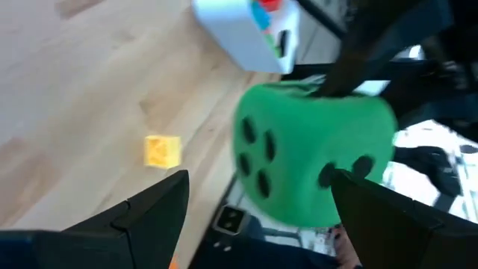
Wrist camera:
Would a block dropped immediately to the image-right of the yellow brick seen at (161, 146) crowd the space between the yellow brick seen at (161, 146) and the green dotted foam die seen at (302, 135)? Yes
To stack the green dotted foam die seen at (302, 135) on top of the yellow brick seen at (161, 146), which way across the picture must the green dotted foam die seen at (302, 135) be moved, right or left? Left
Would the yellow brick seen at (161, 146) need a longer hook than the green dotted foam die seen at (302, 135) to pull it in to the camera? Yes
